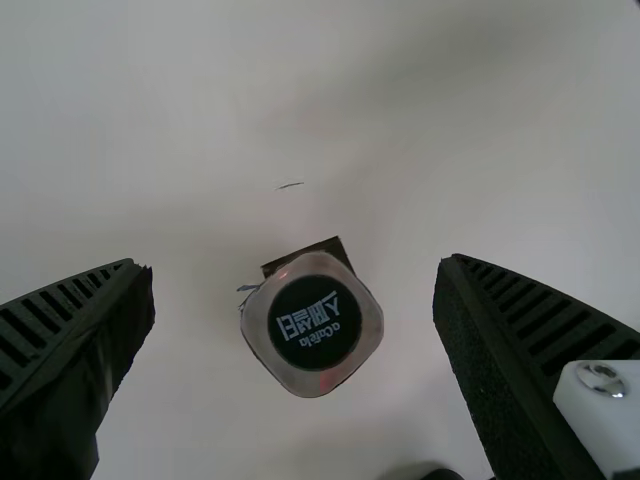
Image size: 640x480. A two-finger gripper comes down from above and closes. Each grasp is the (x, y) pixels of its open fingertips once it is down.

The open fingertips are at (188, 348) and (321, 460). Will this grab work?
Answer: No

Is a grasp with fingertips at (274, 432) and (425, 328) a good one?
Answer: No

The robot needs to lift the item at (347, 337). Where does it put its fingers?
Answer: [[247, 380], [373, 265]]

